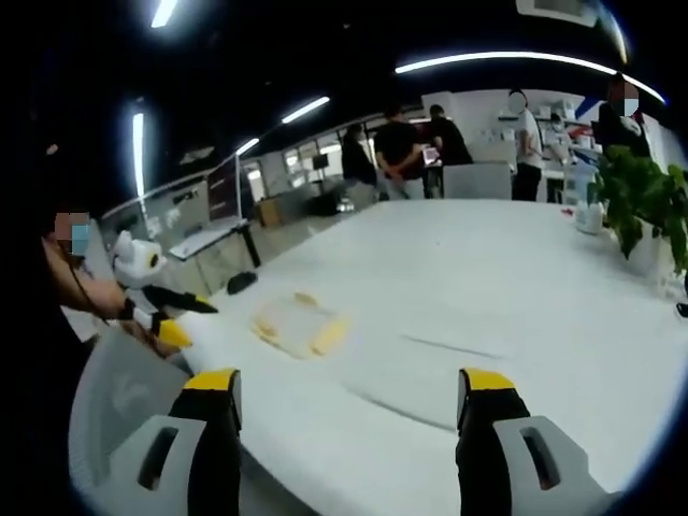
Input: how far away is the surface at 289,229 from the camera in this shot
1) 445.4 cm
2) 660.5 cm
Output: 1)
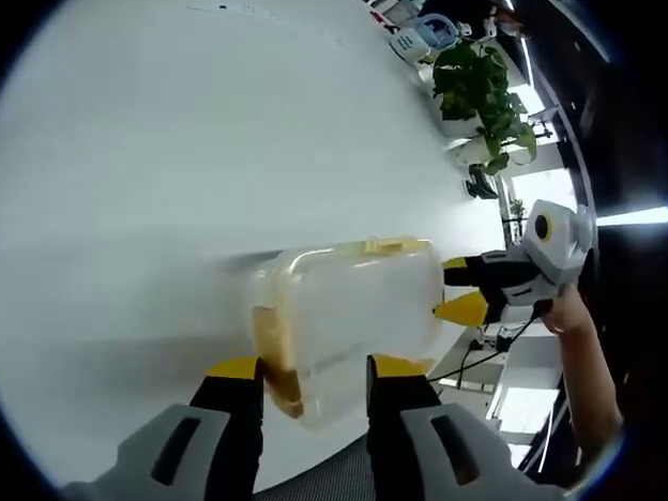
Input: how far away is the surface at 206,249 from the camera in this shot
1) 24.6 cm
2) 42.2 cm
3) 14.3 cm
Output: 3)
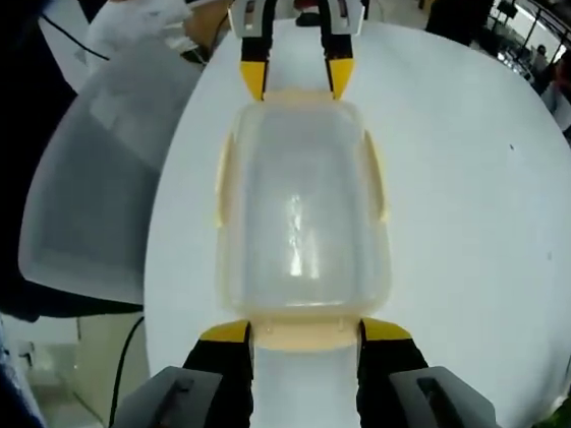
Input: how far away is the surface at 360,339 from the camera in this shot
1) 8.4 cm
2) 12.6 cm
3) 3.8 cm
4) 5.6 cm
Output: 1)
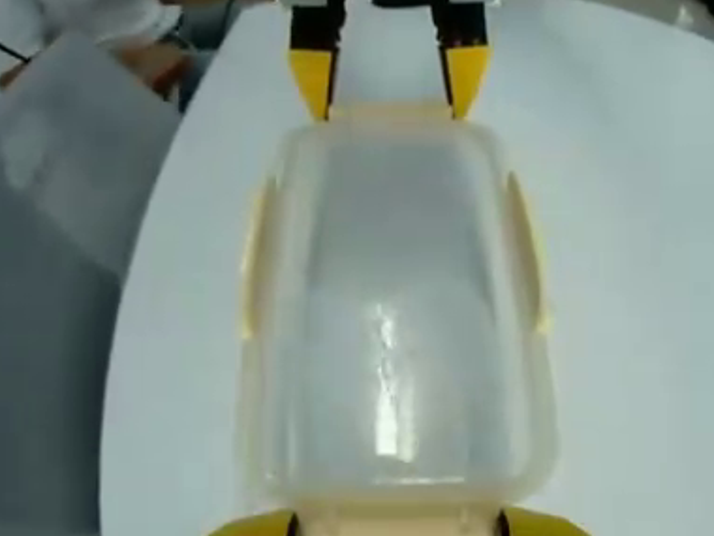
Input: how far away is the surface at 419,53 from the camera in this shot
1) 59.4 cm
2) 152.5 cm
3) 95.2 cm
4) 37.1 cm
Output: 4)
